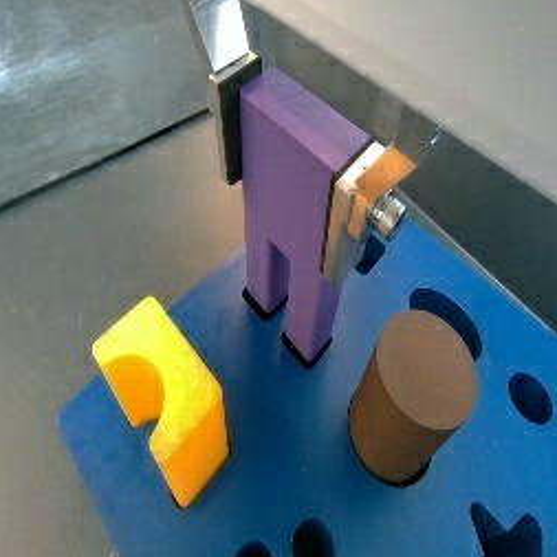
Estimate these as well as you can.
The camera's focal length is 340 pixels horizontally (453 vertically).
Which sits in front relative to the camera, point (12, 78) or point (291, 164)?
point (291, 164)
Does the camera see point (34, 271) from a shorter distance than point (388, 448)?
no
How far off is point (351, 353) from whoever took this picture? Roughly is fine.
8 inches
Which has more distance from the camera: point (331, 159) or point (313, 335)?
point (313, 335)
